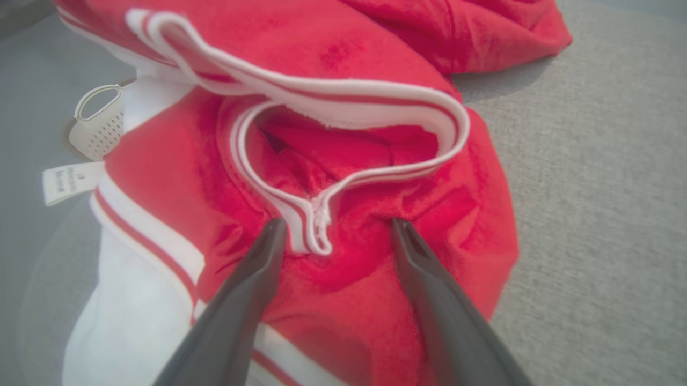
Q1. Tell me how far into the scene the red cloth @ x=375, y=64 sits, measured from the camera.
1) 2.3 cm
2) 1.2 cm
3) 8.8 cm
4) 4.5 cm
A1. 3)

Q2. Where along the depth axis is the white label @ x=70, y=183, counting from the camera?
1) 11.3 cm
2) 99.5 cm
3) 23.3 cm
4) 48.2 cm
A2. 1)

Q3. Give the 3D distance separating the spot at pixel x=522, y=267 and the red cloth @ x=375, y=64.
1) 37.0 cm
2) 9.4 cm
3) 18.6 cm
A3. 2)

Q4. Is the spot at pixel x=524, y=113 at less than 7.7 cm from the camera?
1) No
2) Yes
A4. 1)

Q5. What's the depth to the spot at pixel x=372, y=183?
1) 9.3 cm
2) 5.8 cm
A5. 1)

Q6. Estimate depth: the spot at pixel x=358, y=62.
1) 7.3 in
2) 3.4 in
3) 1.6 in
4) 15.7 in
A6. 2)

